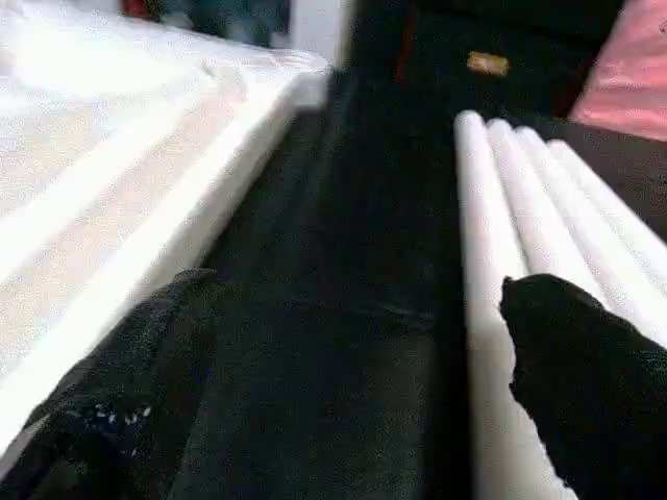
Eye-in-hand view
Operator: Checking: how far is the spot at [322, 205] from my camera right now?
(1) 0.97m
(2) 0.58m
(3) 0.34m
Robot: (3)
Operator: Report the point-to-point distance between the spot at [433, 170] and the spot at [540, 292].
(1) 0.22m
(2) 0.09m
(3) 0.35m
(4) 0.14m
Robot: (3)
Operator: what depth is the spot at [584, 423] at
(1) 0.07m
(2) 0.15m
(3) 0.03m
Robot: (1)
Operator: what depth is the spot at [617, 350] at
(1) 0.07m
(2) 0.10m
(3) 0.03m
(4) 0.04m
Robot: (1)
Operator: What's the range from the camera to the spot at [640, 294]?
(1) 0.14m
(2) 0.27m
Robot: (2)
Operator: Tell me whether the spot at [596, 399] is closer to the camera than the spot at [433, 170].
(1) No
(2) Yes
Robot: (2)
